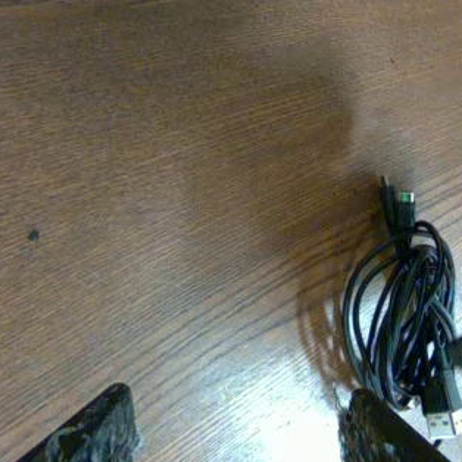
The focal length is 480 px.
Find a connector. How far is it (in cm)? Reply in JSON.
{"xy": [443, 412], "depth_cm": 26.2}
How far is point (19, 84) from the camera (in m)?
0.171
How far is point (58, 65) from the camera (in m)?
0.179
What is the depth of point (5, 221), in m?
0.169
